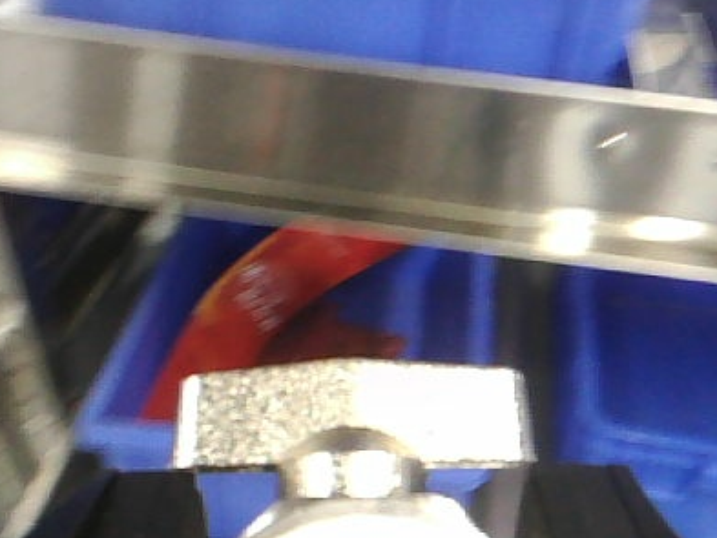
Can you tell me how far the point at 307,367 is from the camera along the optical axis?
12.0 centimetres

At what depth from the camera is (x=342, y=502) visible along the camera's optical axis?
103 millimetres

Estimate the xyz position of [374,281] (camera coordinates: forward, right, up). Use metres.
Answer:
(0.981, 0.018, -0.014)

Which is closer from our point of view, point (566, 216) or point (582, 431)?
point (566, 216)

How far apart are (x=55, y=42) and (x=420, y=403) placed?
0.39 m

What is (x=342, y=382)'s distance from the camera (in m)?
0.12

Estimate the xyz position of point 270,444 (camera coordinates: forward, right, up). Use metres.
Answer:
(0.113, -0.011, -0.022)

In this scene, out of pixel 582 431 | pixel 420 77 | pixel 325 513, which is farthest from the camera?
pixel 582 431

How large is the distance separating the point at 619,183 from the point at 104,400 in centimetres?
51.5

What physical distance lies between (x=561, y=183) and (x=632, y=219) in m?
0.04

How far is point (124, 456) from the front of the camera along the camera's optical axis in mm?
774

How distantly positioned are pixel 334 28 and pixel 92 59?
0.412 feet

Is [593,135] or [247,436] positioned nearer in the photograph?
[247,436]

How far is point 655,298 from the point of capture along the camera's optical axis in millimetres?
1014

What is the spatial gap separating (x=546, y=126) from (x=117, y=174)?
0.749 ft

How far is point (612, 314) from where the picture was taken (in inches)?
39.38

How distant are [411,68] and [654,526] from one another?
1.157ft

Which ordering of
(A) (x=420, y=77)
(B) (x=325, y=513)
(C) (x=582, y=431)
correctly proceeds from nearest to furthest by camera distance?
(B) (x=325, y=513)
(A) (x=420, y=77)
(C) (x=582, y=431)

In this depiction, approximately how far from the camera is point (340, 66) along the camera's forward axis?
433 millimetres

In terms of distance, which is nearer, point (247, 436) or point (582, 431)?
point (247, 436)

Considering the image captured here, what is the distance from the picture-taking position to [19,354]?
2.659ft

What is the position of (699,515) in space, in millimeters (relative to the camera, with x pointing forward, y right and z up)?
(832, 311, -225)

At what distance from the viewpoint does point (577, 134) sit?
45.0 centimetres
